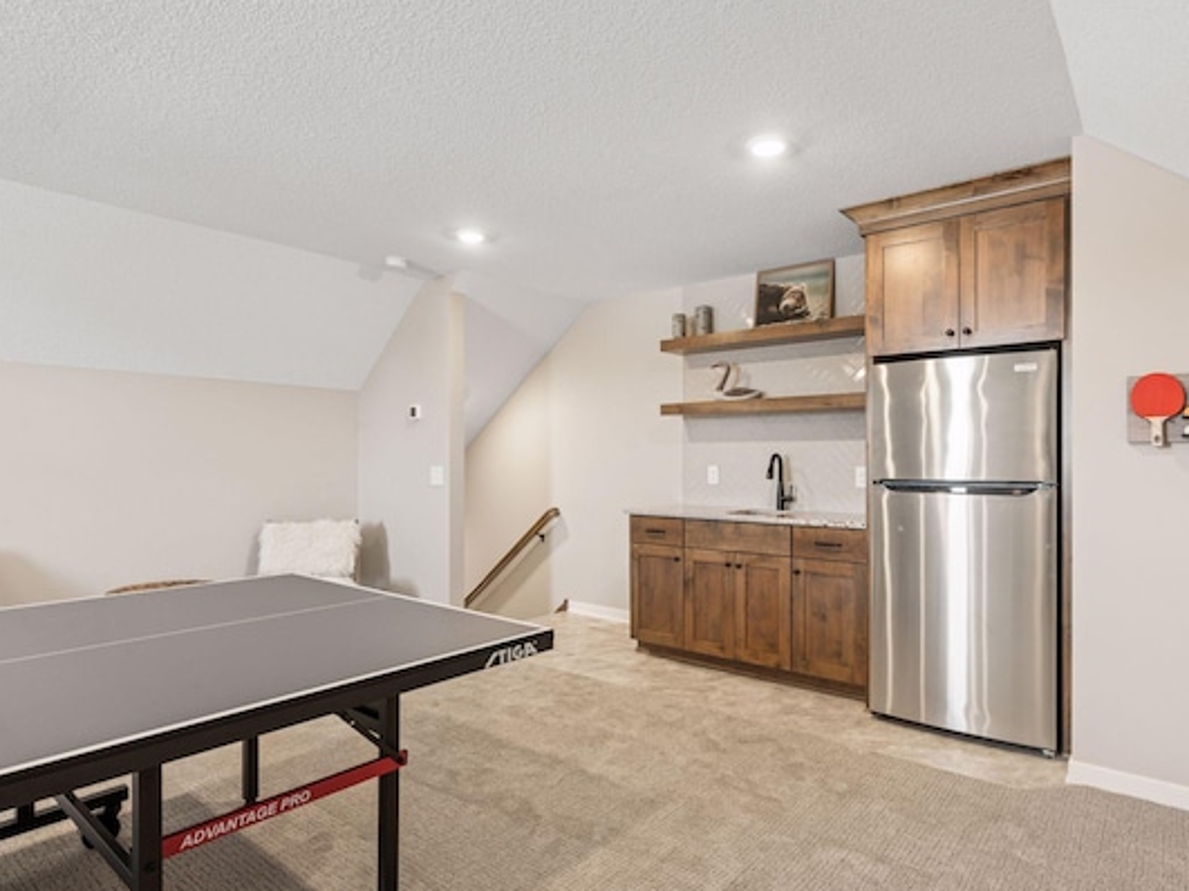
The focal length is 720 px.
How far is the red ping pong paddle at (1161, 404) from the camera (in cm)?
256.8
